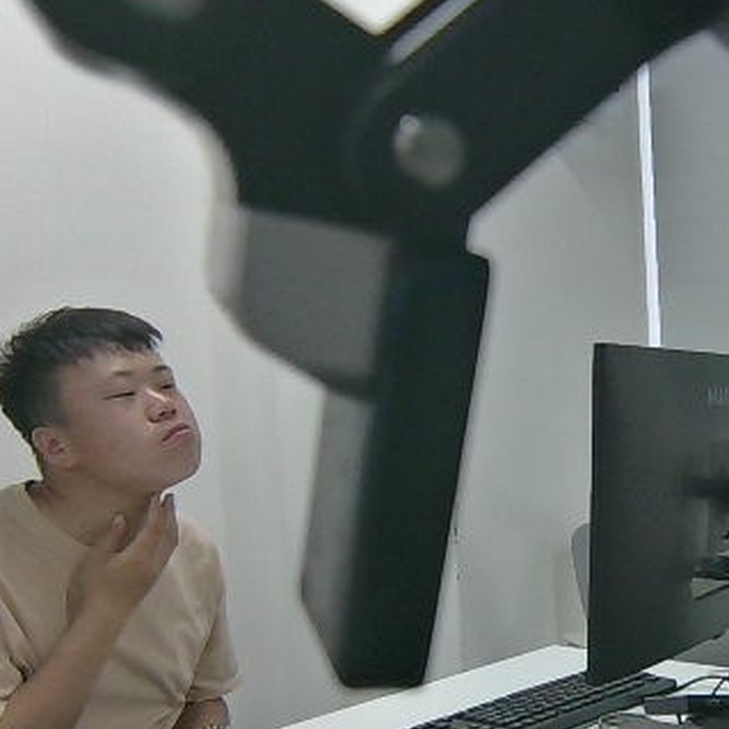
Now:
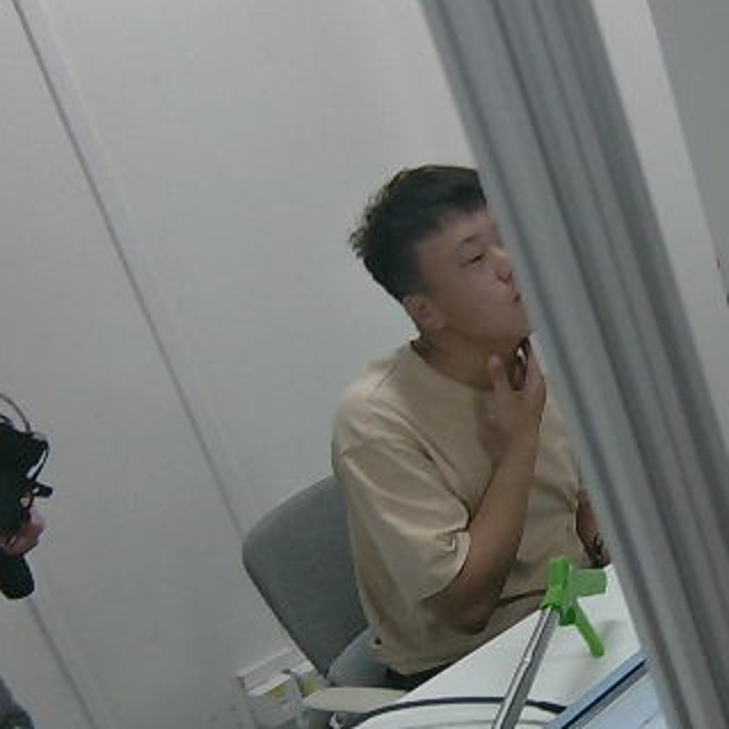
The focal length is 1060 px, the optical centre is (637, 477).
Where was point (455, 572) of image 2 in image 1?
out of view
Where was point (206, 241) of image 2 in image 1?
out of view
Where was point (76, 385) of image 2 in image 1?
out of view
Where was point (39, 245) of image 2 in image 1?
out of view
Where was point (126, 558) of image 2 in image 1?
out of view
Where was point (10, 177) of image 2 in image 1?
out of view
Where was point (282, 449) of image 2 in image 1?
out of view
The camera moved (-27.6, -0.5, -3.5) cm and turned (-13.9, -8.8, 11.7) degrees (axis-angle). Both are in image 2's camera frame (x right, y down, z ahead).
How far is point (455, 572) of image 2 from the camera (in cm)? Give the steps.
Match in image 1: out of view, so can't triangulate
Depth by eye ≈ 141.0 cm
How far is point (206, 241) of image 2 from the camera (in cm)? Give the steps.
Match in image 1: out of view, so can't triangulate
Depth by eye ≈ 221.9 cm
